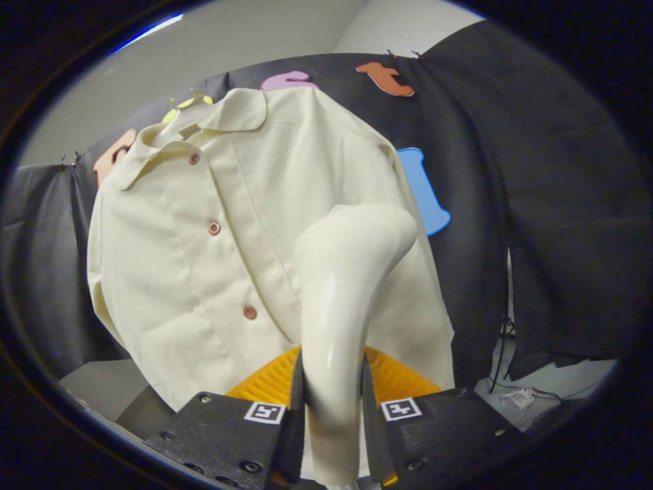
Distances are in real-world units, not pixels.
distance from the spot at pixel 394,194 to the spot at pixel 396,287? Roughly 4.3 inches
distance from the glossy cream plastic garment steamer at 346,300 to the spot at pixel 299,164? Roughly 6.4 inches
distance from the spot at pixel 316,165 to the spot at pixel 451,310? Roughly 25.6 inches
